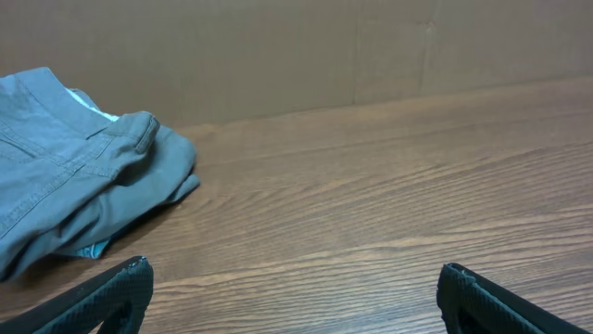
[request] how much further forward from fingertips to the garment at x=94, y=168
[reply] The garment at x=94, y=168: 8.2 in.
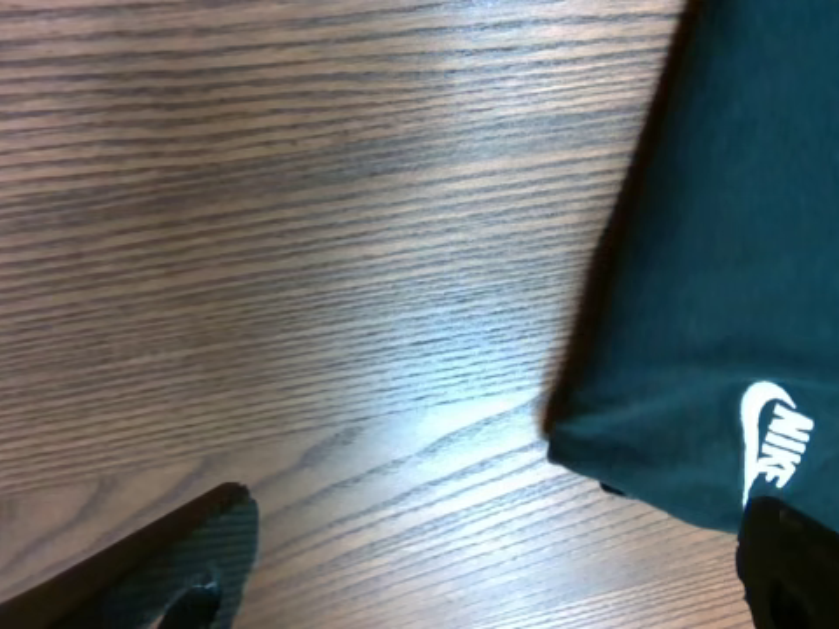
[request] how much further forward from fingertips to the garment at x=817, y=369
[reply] The garment at x=817, y=369: 4.0 in.
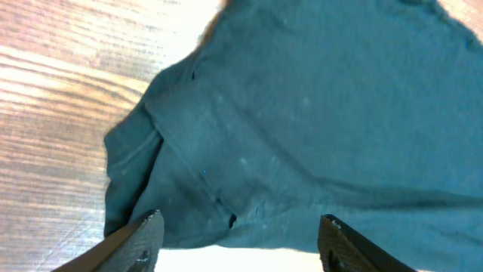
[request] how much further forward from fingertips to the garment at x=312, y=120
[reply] The garment at x=312, y=120: 5.5 in.
